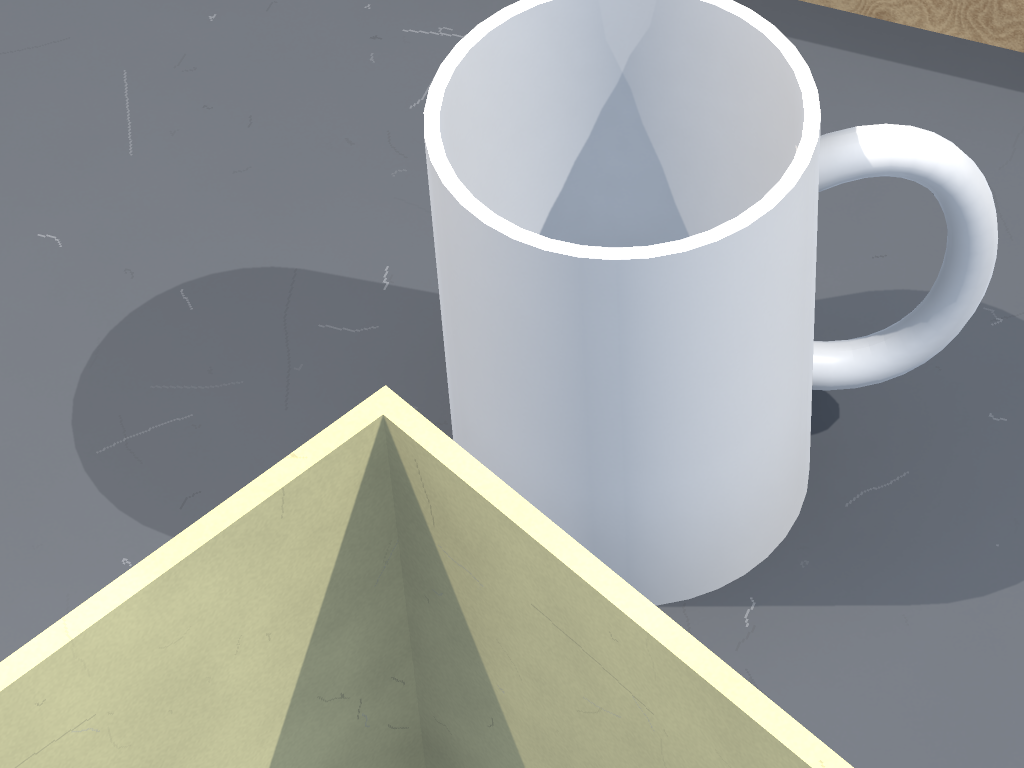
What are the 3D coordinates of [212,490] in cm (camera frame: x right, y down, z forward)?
(-6.2, 2.2, 69.4)

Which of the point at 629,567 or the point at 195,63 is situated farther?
the point at 195,63

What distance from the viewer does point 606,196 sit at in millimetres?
680

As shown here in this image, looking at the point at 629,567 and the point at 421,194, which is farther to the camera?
the point at 421,194

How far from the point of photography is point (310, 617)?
1.864ft

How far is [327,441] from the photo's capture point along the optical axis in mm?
545

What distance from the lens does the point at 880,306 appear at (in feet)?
2.358

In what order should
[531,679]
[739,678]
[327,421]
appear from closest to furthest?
[739,678] → [531,679] → [327,421]

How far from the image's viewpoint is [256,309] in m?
0.727

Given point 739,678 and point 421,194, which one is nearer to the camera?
point 739,678

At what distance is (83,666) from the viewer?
52.8 cm

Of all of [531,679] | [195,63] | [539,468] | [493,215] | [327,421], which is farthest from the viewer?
[195,63]

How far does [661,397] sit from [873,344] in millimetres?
69

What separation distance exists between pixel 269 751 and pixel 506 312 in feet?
0.305

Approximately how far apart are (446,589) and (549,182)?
129 millimetres

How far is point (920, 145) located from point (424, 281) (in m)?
0.142

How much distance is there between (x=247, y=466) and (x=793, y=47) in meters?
0.154

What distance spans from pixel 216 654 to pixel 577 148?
16.0 centimetres

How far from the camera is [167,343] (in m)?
0.722

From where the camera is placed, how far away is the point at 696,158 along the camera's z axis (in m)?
0.667

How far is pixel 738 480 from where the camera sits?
0.649 m

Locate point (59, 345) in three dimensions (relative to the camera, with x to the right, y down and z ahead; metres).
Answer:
(-0.098, -0.008, 0.723)

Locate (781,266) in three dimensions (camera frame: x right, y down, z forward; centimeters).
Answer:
(5.0, -2.2, 61.3)
